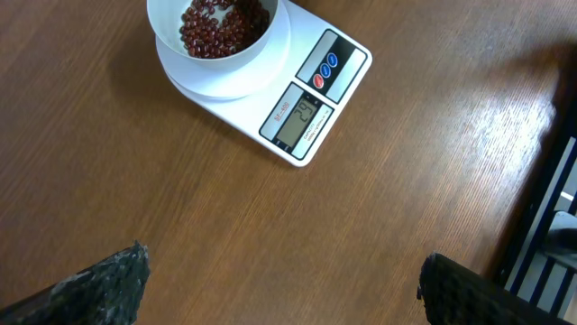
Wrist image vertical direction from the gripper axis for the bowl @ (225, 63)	Up.
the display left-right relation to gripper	Right.
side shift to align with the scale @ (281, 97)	0.8 cm to the left.
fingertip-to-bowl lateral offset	5.8 cm to the left.
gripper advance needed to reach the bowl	21.4 cm.
